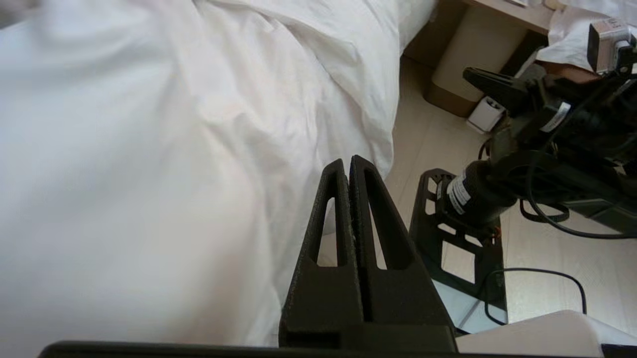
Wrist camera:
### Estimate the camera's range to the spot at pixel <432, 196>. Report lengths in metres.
around 0.531 metres

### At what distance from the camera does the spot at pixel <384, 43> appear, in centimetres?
around 61.6 centimetres

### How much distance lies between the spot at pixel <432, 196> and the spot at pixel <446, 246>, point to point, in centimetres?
around 9.1 centimetres

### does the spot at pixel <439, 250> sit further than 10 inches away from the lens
yes

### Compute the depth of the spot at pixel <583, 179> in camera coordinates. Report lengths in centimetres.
around 33.4 centimetres

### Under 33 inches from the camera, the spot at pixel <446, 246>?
yes

